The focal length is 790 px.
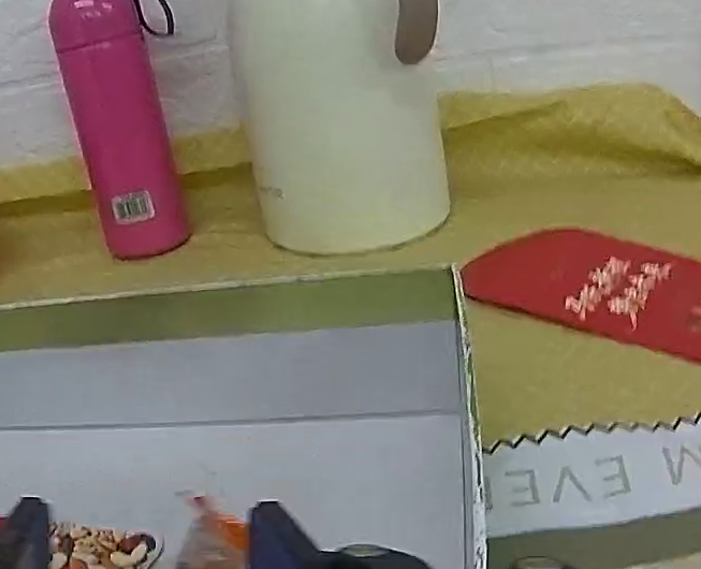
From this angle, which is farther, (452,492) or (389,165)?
(389,165)

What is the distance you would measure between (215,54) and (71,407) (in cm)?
32.7

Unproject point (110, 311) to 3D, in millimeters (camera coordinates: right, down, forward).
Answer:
(-101, 11, 328)

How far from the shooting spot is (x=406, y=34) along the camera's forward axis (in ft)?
1.44

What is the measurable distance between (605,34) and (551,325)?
11.59 inches

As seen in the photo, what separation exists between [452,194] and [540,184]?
0.07 metres

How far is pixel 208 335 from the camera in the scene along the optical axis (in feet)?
1.07

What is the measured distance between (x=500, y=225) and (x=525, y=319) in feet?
0.42

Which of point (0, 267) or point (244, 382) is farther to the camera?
point (0, 267)

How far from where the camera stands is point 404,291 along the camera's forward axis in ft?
1.03

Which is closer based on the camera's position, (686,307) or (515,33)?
(686,307)

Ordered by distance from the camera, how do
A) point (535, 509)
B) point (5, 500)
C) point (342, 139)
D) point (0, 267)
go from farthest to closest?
point (0, 267), point (342, 139), point (5, 500), point (535, 509)

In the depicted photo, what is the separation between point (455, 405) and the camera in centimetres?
33.2

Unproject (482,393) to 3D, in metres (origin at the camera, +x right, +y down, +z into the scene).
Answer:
(0.060, 0.047, 0.353)

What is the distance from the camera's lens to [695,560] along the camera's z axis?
0.24m

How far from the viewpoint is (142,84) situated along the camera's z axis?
1.725ft

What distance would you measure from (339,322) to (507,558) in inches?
4.54

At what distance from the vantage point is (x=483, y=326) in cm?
40.6

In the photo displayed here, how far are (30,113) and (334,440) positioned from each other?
0.41 m

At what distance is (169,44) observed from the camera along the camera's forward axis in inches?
22.66

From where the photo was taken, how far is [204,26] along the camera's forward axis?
0.57 meters

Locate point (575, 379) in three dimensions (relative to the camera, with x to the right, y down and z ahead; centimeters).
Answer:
(10.3, 4.1, 35.2)

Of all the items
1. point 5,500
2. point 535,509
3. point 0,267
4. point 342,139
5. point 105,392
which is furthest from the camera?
point 0,267
